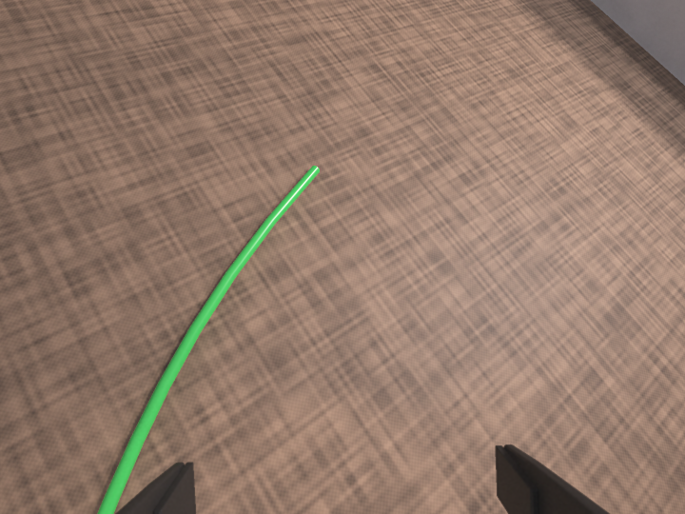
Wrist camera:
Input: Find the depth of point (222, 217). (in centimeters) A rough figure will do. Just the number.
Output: 22
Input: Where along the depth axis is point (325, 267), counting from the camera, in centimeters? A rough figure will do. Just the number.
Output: 23
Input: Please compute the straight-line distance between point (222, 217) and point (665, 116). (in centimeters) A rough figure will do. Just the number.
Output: 41
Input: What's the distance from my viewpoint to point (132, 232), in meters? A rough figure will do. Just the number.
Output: 0.21
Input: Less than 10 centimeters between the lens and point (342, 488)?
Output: no
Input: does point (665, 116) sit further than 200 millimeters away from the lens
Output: yes
